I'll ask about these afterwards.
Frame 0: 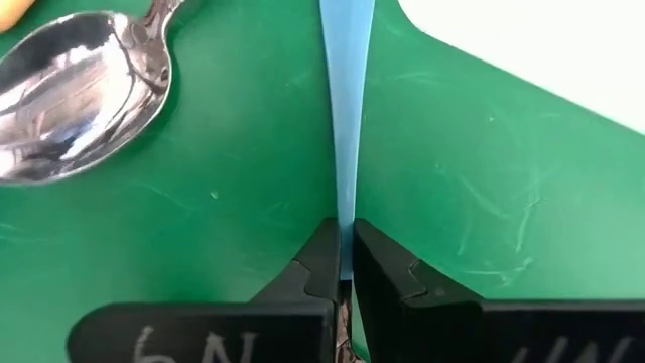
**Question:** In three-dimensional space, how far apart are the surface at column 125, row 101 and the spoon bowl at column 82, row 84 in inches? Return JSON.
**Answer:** {"result_in": 0.4}

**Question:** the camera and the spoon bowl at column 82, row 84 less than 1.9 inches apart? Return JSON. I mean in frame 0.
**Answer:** {"result": false}

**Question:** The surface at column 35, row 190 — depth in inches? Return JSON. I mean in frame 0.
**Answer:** {"result_in": 4.1}

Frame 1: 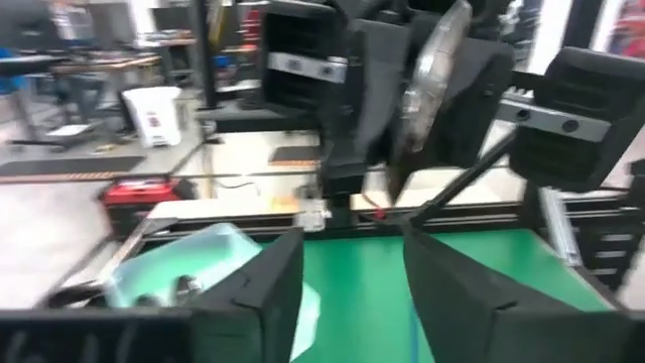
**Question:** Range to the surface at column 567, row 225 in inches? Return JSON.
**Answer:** {"result_in": 21.2}

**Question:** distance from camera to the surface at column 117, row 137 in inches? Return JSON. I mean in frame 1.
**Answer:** {"result_in": 152.4}

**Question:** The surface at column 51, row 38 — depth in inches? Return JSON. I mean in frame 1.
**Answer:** {"result_in": 129.7}

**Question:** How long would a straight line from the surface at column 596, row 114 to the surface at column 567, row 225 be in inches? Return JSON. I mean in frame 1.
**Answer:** {"result_in": 19.3}

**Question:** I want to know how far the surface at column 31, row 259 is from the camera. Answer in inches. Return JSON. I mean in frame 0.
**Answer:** {"result_in": 4.1}

